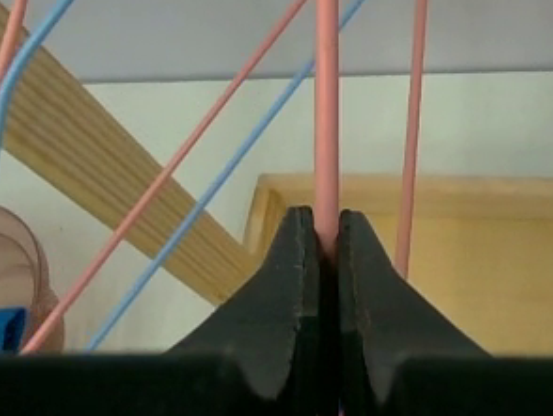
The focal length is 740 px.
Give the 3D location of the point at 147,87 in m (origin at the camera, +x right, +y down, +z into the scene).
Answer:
(-0.145, -0.138, 0.843)

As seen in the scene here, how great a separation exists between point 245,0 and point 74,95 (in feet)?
1.190

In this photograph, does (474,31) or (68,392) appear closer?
(68,392)

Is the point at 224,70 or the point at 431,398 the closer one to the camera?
the point at 431,398

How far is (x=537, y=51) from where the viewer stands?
67.5 centimetres

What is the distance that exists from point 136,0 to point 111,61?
12.2 centimetres

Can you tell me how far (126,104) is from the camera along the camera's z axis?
0.840m

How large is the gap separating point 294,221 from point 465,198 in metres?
0.506

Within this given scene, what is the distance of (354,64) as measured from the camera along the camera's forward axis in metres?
0.749

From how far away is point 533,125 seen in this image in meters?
0.672

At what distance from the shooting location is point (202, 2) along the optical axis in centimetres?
70.5

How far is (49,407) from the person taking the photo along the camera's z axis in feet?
0.113

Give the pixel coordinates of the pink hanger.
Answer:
(324,49)

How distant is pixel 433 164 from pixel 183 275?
294 millimetres

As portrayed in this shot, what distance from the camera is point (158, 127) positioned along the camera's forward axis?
810 mm

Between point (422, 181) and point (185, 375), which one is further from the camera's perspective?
point (422, 181)

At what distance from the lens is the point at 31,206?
0.815 m

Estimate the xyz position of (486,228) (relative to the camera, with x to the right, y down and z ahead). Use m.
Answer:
(0.183, 0.018, 0.635)
